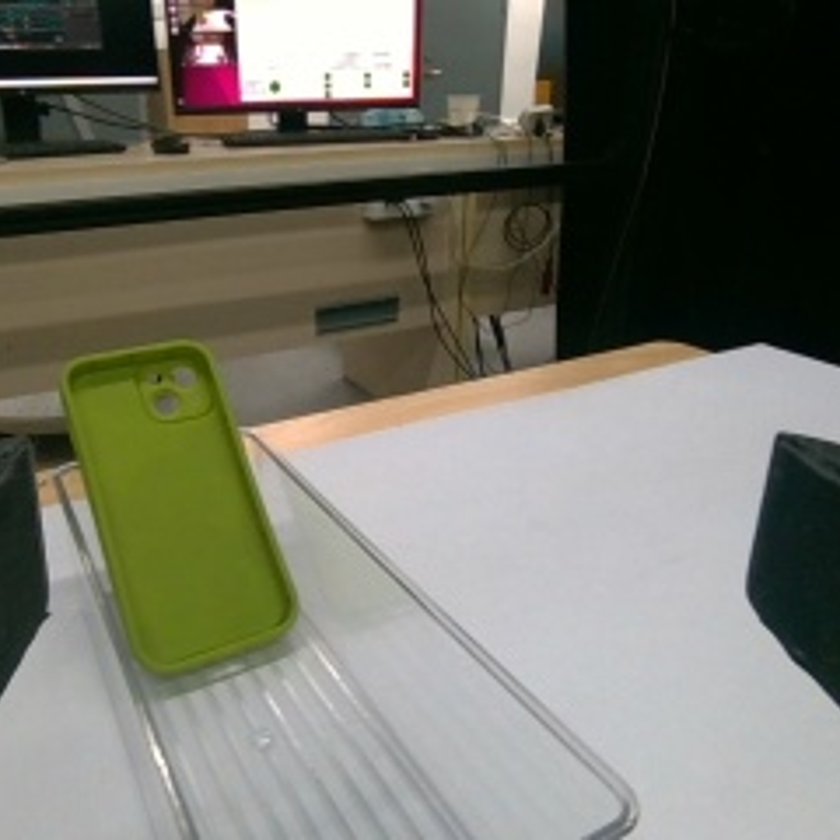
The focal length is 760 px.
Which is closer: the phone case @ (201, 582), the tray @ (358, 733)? the tray
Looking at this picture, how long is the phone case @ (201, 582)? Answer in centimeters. 15.2 cm
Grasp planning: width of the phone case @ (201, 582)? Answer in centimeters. 7.4 cm
